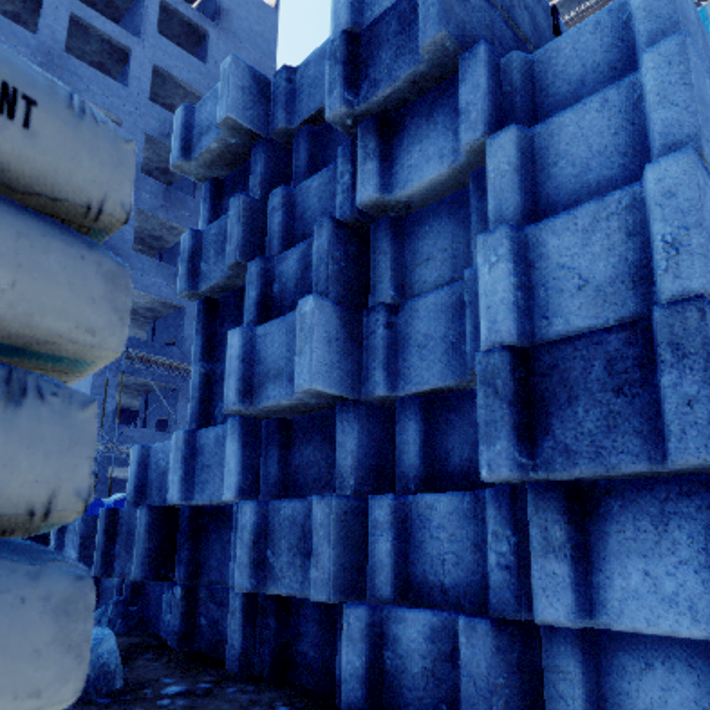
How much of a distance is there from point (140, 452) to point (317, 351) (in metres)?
1.68

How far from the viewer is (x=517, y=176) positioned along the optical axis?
74.7 inches

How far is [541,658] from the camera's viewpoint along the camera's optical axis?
5.63ft

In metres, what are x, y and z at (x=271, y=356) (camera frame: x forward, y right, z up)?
(2.44, -0.36, -0.02)

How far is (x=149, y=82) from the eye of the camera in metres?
29.2

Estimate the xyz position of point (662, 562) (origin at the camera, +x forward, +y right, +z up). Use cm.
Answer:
(141, 75, -52)

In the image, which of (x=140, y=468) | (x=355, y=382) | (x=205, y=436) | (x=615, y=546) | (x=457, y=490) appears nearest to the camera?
(x=615, y=546)

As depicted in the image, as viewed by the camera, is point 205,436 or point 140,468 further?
point 140,468

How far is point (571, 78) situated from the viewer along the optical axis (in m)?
2.04

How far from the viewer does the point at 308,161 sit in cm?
298

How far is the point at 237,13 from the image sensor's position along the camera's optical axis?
34889 mm

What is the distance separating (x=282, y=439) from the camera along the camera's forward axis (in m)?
2.55

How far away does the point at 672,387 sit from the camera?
1.34 metres

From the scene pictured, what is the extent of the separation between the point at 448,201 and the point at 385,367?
2.23 ft

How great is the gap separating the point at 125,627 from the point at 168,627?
0.95 feet

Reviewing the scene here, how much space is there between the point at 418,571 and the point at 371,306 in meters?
1.04

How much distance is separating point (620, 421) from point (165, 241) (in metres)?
31.8

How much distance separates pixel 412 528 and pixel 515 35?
6.71 ft

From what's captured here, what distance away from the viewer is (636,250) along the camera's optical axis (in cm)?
156

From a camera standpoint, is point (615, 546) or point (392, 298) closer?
point (615, 546)

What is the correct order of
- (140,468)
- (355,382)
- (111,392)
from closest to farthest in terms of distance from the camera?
(355,382) → (140,468) → (111,392)

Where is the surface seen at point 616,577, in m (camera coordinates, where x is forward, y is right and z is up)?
(1.47, 0.67, -0.58)

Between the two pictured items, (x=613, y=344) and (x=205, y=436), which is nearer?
(x=613, y=344)
